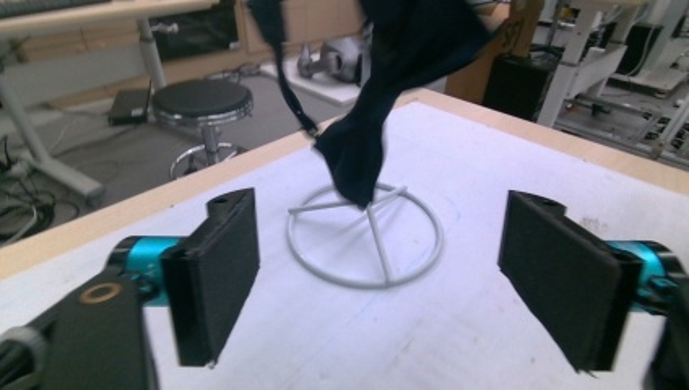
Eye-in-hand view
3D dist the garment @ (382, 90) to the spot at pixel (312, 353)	161 mm
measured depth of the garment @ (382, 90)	171 mm
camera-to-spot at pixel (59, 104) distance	2008 mm
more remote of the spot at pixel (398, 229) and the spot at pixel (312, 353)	the spot at pixel (398, 229)
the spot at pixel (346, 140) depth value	203 mm
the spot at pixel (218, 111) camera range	1051 mm
